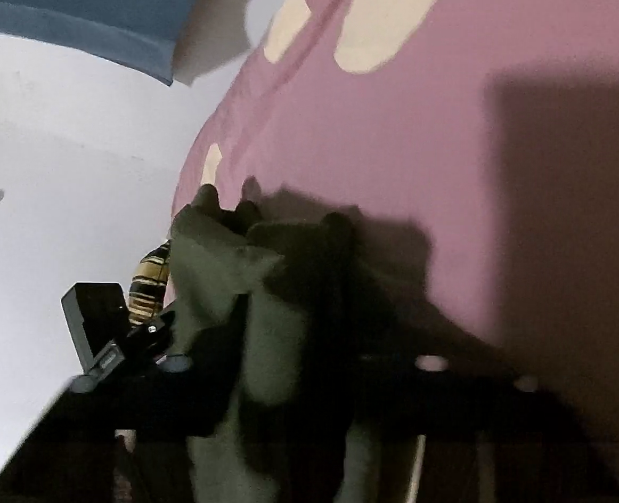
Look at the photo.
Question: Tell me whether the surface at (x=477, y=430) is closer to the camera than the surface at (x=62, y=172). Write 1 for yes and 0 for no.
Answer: 1

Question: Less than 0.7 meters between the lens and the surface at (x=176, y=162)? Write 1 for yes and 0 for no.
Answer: 0

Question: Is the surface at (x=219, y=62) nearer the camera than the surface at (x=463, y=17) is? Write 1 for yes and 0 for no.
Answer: 0

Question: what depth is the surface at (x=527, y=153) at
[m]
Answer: ~0.071 meters.

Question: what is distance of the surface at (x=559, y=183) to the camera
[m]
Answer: ~0.063 meters.

